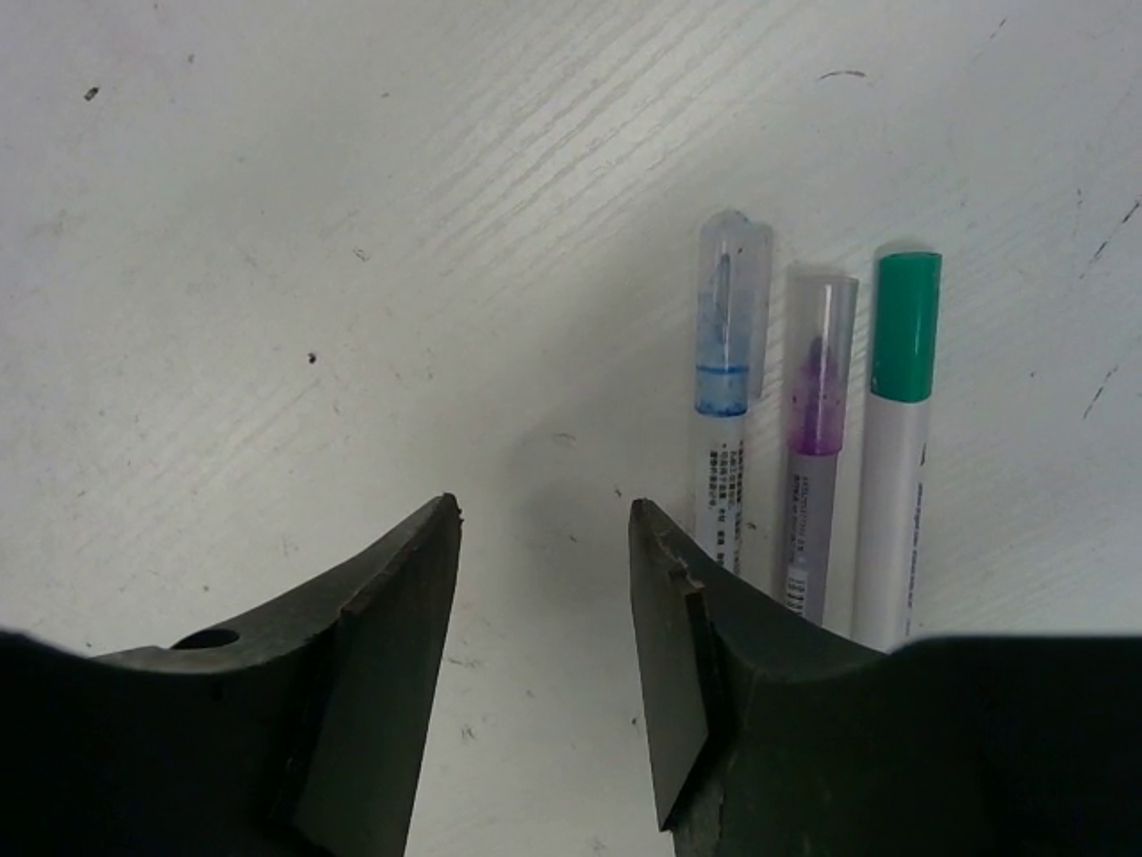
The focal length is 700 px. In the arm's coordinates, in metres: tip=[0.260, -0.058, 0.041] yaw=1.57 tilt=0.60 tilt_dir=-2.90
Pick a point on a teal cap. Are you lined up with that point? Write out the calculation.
Teal cap: at (905, 275)
Going straight down, the gripper lands at: (567, 467)
Error right in the image ≈ 0.072 m
Error up in the image ≈ 0.050 m
Image right, in the arm's axes = (cos(yaw), sin(yaw)) = (cos(1.57), sin(1.57)) = (0.001, 1.000)
Image up, in the arm's axes = (-sin(yaw), cos(yaw)) = (-1.000, 0.001)
Move = error right * image right + error up * image up = 0.072 * (0.001, 1.000) + 0.050 * (-1.000, 0.001) = (-0.050, 0.072) m
Goal = tip + move = (0.260, -0.058) + (-0.050, 0.072) = (0.210, 0.014) m
Distance to move = sqrt((-0.050)^2 + 0.072^2) = 0.088 m
Lined up (within 0.02 m)? 0.088 >= 0.02, so no
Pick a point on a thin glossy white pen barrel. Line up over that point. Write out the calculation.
Thin glossy white pen barrel: at (898, 406)
Going straight down, the gripper lands at: (567, 467)
Error right in the image ≈ 0.074 m
Error up in the image ≈ 0.023 m
Image right, in the arm's axes = (cos(yaw), sin(yaw)) = (cos(1.57), sin(1.57)) = (0.001, 1.000)
Image up, in the arm's axes = (-sin(yaw), cos(yaw)) = (-1.000, 0.001)
Move = error right * image right + error up * image up = 0.074 * (0.001, 1.000) + 0.023 * (-1.000, 0.001) = (-0.023, 0.074) m
Goal = tip + move = (0.260, -0.058) + (-0.023, 0.074) = (0.237, 0.016) m
Distance to move = sqrt((-0.023)^2 + 0.074^2) = 0.077 m
Already lined up (within 0.02 m)? 0.077 >= 0.02, so no
